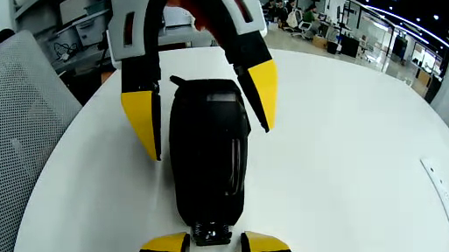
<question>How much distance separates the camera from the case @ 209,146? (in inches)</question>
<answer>3.9 in</answer>
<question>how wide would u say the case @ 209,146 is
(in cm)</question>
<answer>4.4 cm</answer>
